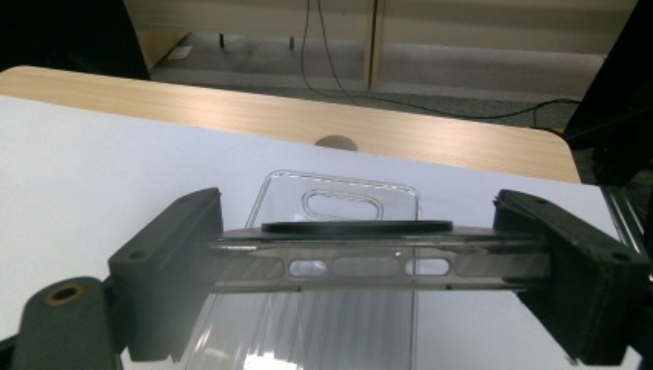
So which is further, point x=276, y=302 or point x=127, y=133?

point x=127, y=133

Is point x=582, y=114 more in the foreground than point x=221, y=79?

yes

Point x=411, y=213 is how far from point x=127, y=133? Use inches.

12.4 in

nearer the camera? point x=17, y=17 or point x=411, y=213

point x=411, y=213

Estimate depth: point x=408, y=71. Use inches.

64.3 in

